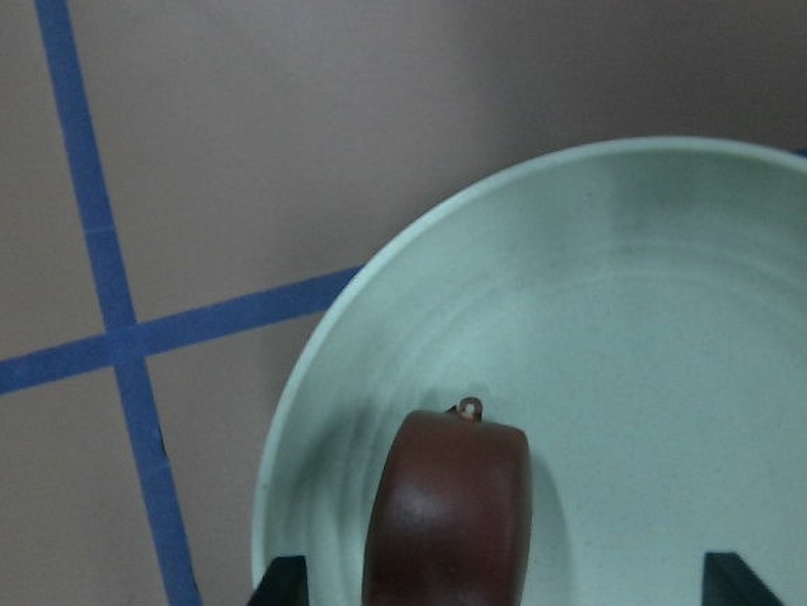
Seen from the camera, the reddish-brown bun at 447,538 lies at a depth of 0.14 m.
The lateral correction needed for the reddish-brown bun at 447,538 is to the left.
